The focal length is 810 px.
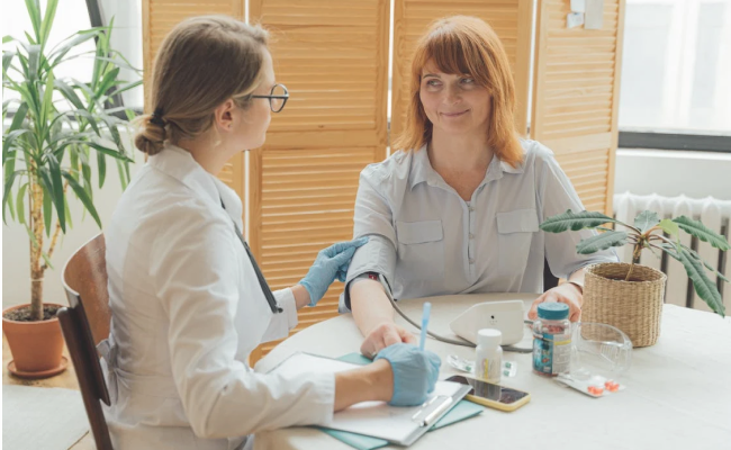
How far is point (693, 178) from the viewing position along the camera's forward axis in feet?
11.0

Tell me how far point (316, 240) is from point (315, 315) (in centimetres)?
28

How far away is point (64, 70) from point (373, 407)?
125 inches

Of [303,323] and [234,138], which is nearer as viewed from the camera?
[234,138]

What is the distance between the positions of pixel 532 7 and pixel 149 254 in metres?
1.95

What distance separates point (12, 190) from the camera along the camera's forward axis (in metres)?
3.68

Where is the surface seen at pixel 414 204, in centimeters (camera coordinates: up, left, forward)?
(5, -12, 206)

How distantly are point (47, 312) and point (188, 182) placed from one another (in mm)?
2186

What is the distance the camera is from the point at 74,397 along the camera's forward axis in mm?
3025

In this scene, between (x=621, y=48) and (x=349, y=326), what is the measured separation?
6.40 feet

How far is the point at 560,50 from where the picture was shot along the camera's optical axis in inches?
114

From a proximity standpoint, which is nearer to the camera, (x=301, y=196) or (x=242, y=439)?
(x=242, y=439)

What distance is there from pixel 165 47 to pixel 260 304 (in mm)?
489

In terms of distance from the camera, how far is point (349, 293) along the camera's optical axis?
6.01 feet

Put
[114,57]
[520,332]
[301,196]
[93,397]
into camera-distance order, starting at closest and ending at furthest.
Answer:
[93,397] < [520,332] < [301,196] < [114,57]

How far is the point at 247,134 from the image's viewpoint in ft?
4.72

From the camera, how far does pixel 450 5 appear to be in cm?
277

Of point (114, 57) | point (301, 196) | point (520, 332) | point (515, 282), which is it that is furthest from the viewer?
point (114, 57)

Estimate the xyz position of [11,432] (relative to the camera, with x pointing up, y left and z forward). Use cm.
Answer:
(-70, 120, 274)

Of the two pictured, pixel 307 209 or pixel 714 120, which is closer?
pixel 307 209

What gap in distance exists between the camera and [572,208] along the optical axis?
6.66ft

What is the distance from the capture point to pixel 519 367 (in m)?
1.49

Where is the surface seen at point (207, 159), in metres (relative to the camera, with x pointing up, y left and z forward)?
(0.12, 0.28, 1.43)
